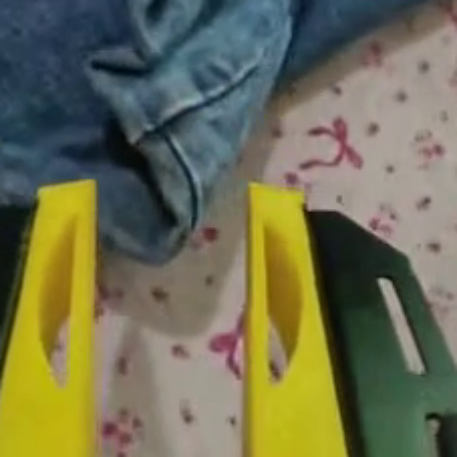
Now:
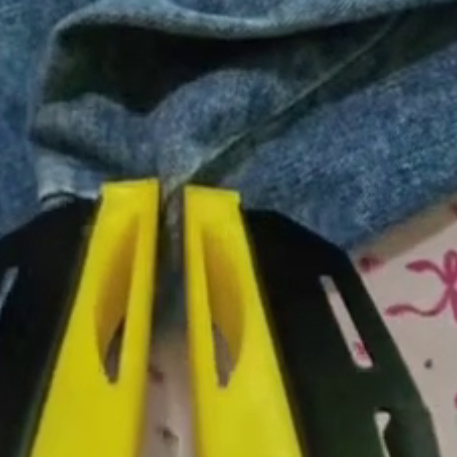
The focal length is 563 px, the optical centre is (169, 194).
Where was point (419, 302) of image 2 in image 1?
[323, 157]
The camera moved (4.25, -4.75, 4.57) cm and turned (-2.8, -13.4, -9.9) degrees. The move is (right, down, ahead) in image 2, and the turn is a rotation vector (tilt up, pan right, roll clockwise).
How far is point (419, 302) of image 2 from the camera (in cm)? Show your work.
Same point in image 1: (323, 157)
Lens distortion: too large to triangulate
Depth by eye ≈ 17.6 cm
